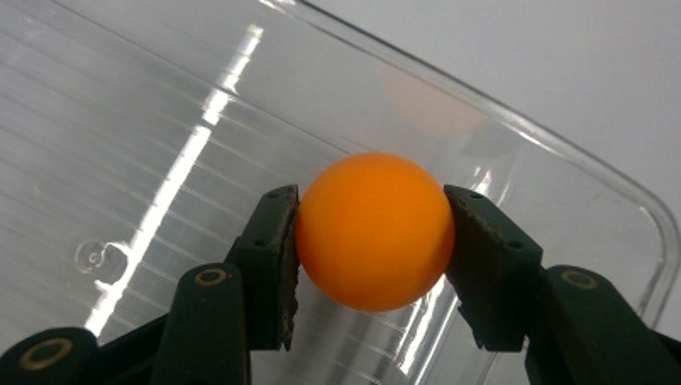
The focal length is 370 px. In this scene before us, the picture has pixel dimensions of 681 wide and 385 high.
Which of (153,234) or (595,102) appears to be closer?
(153,234)

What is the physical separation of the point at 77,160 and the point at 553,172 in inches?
7.62

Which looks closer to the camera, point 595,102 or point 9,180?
point 9,180

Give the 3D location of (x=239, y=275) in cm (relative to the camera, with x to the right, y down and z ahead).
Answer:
(-1.9, 1.5, 6.7)

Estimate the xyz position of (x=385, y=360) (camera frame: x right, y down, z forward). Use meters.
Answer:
(0.017, 0.065, 0.142)

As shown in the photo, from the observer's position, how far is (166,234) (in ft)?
0.460

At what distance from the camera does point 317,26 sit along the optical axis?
6.06 inches

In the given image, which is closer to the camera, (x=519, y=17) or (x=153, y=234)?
(x=153, y=234)

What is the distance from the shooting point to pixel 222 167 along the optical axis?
0.144 meters

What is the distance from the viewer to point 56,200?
13.9 cm

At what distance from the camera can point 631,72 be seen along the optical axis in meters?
0.163

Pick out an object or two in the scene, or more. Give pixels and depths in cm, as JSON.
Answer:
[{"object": "orange ball", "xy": [373, 231], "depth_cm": 7.2}]

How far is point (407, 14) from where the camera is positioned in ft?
0.516

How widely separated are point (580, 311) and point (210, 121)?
0.133 metres

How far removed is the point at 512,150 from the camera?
0.514 ft

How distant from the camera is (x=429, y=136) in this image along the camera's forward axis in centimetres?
15.4

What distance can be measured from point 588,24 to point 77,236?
9.10 inches

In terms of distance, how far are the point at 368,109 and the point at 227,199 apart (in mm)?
67
